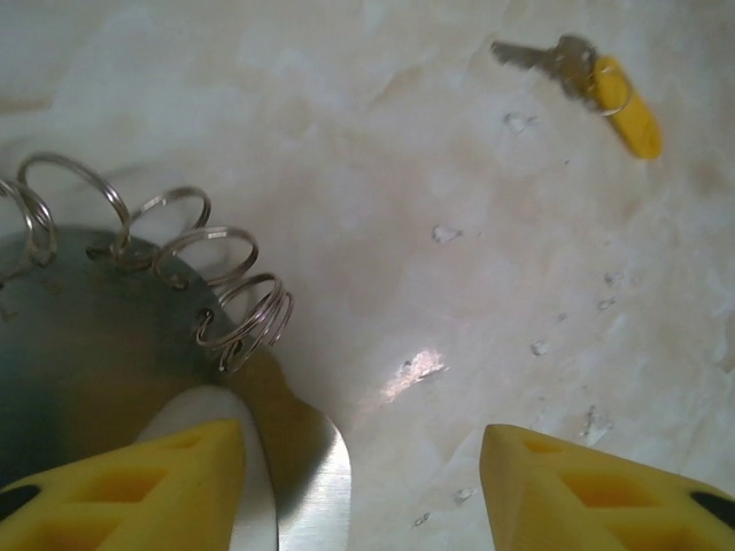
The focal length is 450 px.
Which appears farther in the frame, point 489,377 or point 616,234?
point 616,234

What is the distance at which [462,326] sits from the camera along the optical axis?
5.57 inches

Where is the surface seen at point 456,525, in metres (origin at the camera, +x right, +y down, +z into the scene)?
(0.030, 0.076, 0.138)

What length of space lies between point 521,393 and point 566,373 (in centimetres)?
2.2

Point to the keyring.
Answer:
(632, 117)

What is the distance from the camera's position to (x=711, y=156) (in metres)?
0.210

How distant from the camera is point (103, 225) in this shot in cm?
9.9

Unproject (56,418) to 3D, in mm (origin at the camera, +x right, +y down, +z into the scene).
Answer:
(-63, 29, 93)

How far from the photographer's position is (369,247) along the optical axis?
128mm

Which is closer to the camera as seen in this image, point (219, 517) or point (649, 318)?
point (219, 517)

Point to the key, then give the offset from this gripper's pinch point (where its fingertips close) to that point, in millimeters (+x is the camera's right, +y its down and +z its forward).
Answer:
(587, 83), offset (85, -108, 75)

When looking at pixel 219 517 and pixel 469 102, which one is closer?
pixel 219 517

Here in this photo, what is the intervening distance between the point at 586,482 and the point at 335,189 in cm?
8.9

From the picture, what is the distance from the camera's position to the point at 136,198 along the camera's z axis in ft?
0.334

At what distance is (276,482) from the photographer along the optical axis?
114 millimetres

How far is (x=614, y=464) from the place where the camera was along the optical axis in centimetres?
7.2

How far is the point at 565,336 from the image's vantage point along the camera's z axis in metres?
0.162

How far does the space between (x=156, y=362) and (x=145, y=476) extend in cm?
3.4
